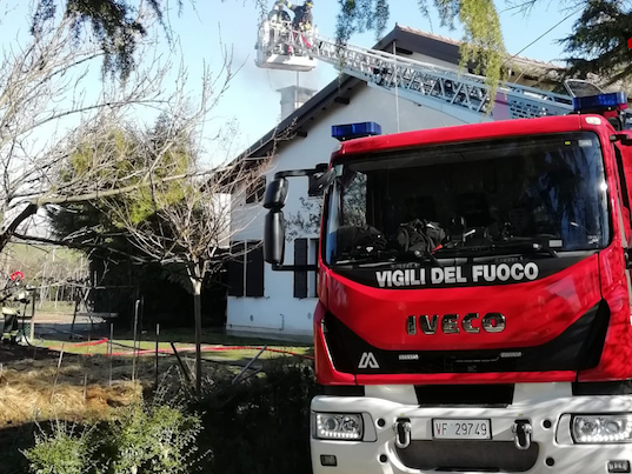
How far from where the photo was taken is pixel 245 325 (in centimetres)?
2162

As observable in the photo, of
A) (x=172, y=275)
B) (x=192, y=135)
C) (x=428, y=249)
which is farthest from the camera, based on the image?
(x=172, y=275)

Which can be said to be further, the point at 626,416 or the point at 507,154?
the point at 507,154

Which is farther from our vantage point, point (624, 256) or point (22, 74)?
point (22, 74)

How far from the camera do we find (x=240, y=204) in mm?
15014

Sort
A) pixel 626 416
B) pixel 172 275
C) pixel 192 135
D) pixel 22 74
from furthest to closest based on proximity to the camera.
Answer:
pixel 172 275
pixel 192 135
pixel 22 74
pixel 626 416

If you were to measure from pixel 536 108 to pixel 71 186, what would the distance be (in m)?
8.73

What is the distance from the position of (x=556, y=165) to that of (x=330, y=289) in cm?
164

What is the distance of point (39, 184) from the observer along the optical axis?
21.1 ft

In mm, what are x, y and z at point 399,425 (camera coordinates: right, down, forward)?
(486, 1091, 4272)

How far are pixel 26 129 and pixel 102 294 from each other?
18.2 m

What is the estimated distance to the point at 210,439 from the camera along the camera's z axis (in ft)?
17.7

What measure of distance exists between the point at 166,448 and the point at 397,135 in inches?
99.1

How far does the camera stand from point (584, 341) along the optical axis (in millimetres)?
4040

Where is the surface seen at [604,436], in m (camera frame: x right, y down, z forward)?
(1.54, 1.07, 3.85)

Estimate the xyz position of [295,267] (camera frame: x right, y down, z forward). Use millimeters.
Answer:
(-149, 232, 5648)

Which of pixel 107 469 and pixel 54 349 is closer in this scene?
pixel 107 469

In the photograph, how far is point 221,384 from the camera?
6485mm

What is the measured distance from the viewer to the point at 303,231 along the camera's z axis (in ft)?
59.4

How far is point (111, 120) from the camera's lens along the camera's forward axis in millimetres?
6971

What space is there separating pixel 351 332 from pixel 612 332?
5.10 feet

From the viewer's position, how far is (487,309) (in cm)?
423

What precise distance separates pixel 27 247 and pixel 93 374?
3.53m
